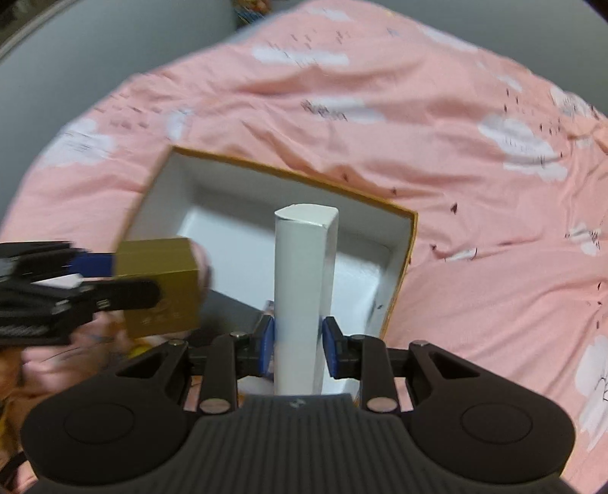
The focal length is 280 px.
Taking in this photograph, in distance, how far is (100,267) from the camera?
0.167m

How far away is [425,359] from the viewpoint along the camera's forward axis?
0.077 meters

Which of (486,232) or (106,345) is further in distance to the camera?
(486,232)

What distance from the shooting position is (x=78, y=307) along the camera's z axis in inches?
4.39

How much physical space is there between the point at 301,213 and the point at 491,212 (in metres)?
0.359

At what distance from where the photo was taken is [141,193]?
11.03 inches

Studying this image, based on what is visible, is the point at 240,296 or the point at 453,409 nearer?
the point at 453,409

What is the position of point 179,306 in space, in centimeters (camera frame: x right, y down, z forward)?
(-8.3, 3.2, 17.5)

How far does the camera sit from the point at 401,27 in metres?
0.626

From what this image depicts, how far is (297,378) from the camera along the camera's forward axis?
13.9cm

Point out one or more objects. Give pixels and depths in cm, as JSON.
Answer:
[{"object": "tall white box", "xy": [301, 288], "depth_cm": 13.0}]

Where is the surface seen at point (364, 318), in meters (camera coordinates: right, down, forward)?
(0.073, 0.072, 0.328)

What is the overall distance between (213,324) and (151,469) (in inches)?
11.43

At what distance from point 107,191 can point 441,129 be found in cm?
53.4

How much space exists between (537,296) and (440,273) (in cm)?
12.6

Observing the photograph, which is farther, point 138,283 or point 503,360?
point 503,360

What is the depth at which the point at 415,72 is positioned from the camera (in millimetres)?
405

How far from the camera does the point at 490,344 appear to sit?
226 millimetres
